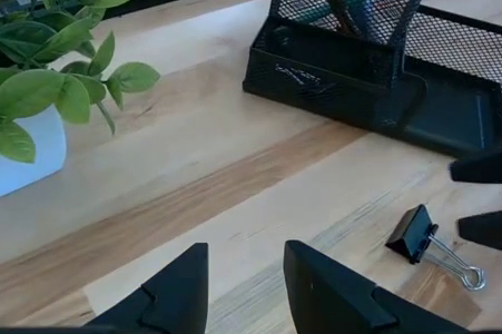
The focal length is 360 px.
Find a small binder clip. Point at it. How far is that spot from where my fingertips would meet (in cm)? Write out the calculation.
Where the fingertips would meet: pixel (249, 259), depth ≈ 11.0 cm
Small binder clip: pixel (410, 241), depth ≈ 21.7 cm
Forward = object depth − fingertip depth = 21.7 − 11.0 = 10.7 cm
Right of the fingertips ≈ 10.8 cm
Down from the fingertips ≈ 0.8 cm
Distance = √(forward² + right² + down²) = √(10.7² + 10.8² + 0.8²) = 15.2 cm
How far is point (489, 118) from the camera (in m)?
0.293
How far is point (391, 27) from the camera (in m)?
0.281
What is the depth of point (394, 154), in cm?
26.8
